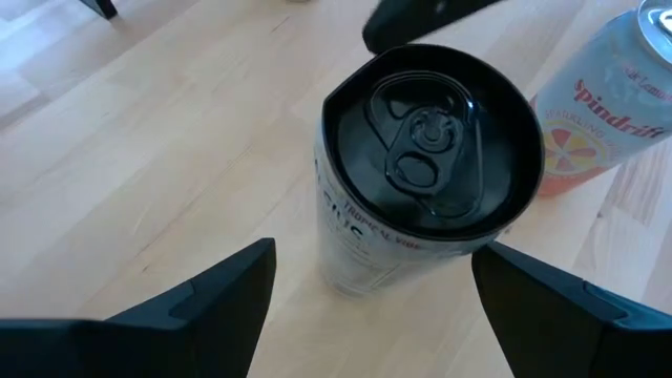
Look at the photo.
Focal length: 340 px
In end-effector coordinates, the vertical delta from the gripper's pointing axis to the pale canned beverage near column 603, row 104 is 0.040 metres up.
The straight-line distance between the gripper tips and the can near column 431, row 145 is 0.040 metres.
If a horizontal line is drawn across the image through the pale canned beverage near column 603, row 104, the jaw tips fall below it.
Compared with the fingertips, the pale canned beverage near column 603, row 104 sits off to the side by 0.121 metres to the right.
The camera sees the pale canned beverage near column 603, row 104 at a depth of 0.167 metres.
